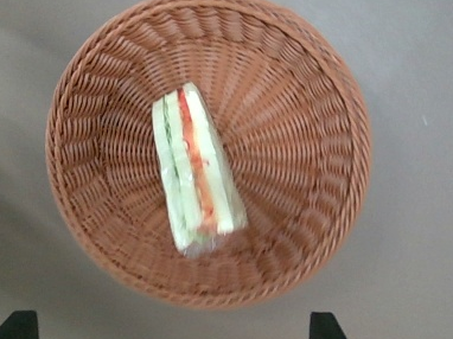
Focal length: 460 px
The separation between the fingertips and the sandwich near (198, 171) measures 8.6 in.
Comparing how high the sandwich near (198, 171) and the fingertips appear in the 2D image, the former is higher.
